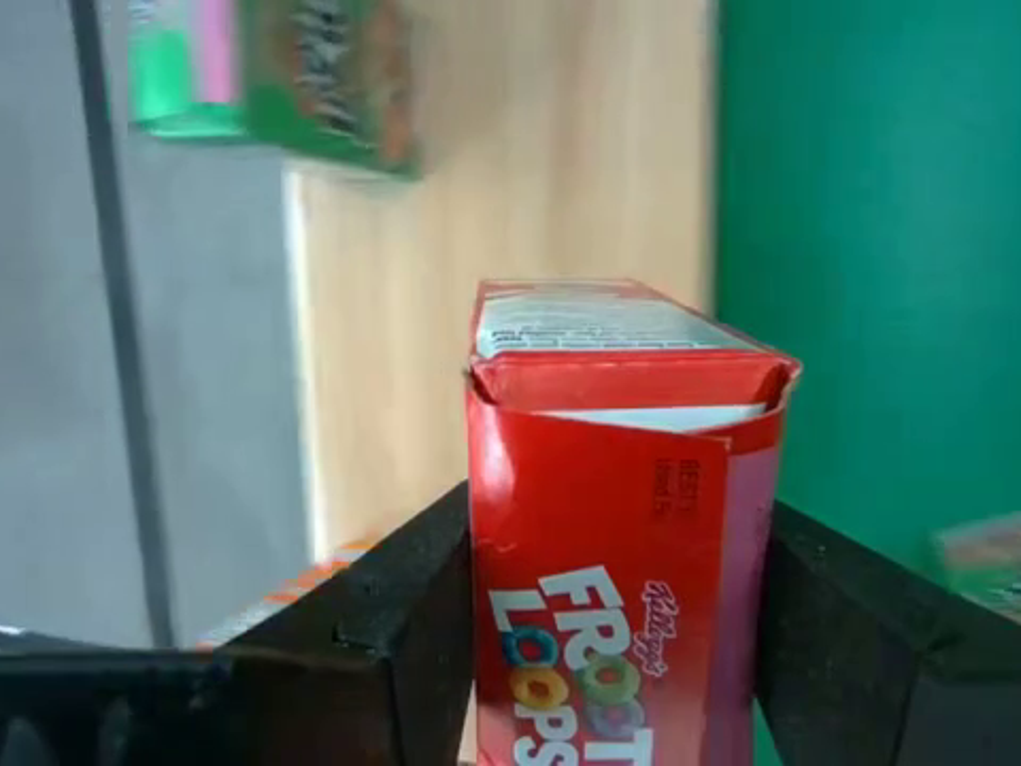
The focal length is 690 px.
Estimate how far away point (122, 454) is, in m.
1.527
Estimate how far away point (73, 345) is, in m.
1.517
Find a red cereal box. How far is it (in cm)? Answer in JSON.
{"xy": [624, 396], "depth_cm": 7.4}
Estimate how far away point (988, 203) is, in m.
0.292
